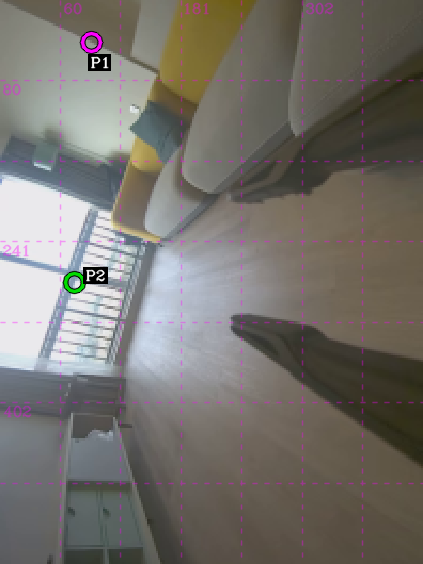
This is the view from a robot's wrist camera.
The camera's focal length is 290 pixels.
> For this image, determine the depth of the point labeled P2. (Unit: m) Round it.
Its depth is about 3.4 metres.
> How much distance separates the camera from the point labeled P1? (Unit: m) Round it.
Roughly 1.8 metres from the viewpoint.
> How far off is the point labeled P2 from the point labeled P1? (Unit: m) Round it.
2.4 metres or so.
